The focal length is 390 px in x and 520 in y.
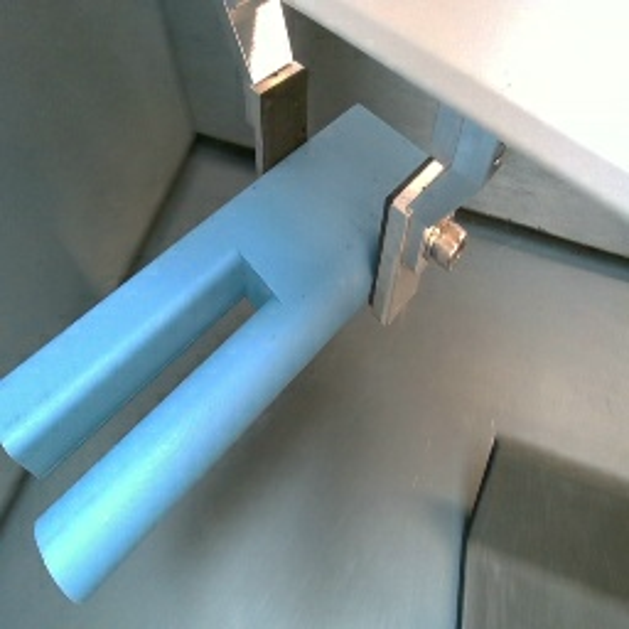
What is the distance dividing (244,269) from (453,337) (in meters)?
0.13

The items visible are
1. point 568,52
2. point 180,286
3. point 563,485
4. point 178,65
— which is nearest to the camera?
point 568,52

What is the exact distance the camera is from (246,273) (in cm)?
14.5

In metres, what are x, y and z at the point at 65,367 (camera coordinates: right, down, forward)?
(-0.075, 0.012, 0.118)

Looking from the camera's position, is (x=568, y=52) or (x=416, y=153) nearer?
(x=568, y=52)

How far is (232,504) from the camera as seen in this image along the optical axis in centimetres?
18.5

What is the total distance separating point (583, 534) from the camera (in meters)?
0.16

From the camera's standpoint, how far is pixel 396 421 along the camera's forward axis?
0.20 m

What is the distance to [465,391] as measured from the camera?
0.21 metres

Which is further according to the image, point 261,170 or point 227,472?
point 227,472

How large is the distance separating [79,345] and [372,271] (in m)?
0.10

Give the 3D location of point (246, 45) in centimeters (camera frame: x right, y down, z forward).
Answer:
(-2.2, -7.5, 14.1)

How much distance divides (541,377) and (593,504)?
66 mm

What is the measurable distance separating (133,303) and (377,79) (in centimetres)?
18.8

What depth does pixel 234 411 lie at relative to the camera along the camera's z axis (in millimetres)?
120

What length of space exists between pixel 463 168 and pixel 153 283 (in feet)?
0.34

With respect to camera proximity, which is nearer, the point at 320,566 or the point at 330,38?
the point at 320,566

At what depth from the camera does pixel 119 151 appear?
9.11 inches

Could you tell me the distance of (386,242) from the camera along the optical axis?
126mm

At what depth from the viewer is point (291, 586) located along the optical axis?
17.1 cm

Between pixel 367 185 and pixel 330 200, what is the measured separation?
0.02 meters

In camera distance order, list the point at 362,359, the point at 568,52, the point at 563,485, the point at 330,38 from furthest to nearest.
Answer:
the point at 330,38
the point at 362,359
the point at 563,485
the point at 568,52

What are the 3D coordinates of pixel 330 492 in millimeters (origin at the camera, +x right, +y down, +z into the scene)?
(11, 64, 187)
